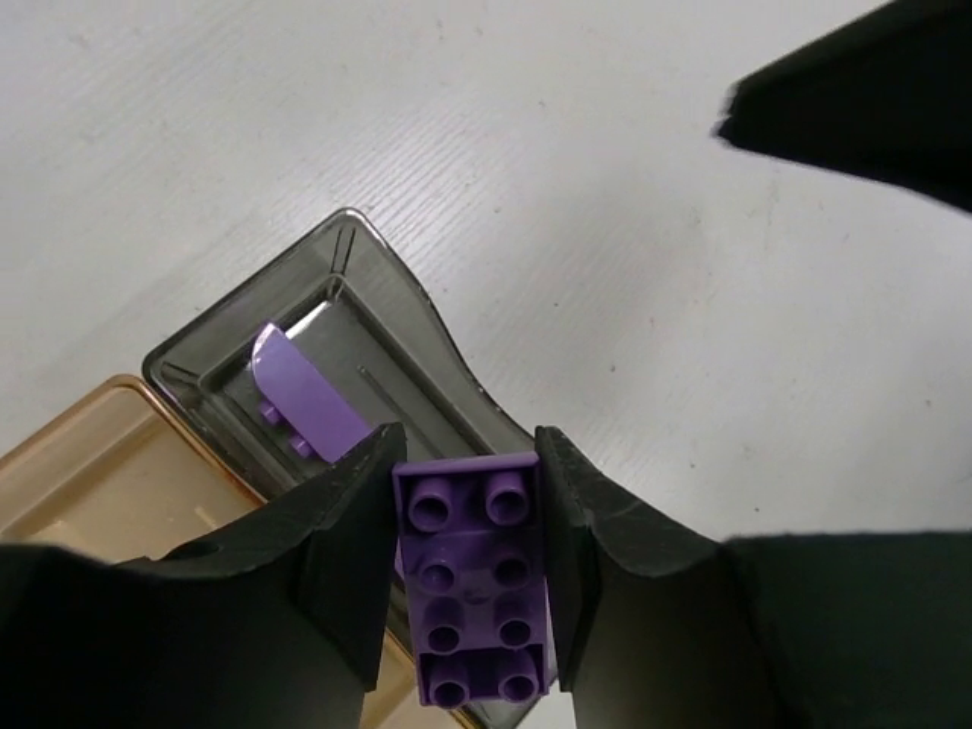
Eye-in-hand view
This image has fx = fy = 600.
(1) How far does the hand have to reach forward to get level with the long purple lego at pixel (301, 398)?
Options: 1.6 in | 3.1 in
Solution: 1.6 in
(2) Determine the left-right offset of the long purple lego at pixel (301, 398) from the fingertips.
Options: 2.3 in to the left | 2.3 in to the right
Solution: 2.3 in to the left
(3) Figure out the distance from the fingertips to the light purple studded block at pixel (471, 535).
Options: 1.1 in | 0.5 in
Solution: 1.1 in
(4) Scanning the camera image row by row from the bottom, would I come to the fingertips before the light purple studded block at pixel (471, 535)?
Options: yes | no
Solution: no
